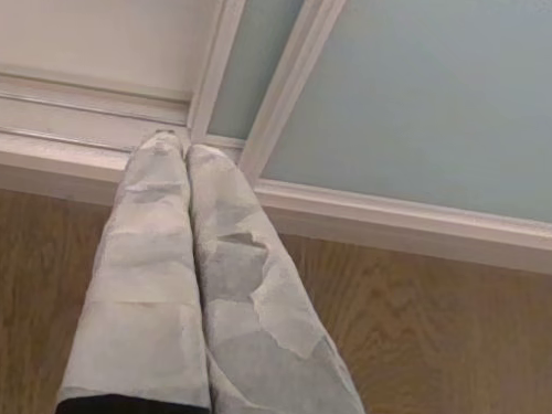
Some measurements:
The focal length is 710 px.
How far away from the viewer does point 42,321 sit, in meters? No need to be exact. 0.73 m
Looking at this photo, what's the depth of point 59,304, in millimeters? 749 mm
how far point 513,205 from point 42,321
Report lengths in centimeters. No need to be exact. 51 cm
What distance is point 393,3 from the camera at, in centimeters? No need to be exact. 52 cm
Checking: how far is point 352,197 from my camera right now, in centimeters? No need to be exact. 79 cm
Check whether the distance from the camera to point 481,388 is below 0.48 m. no
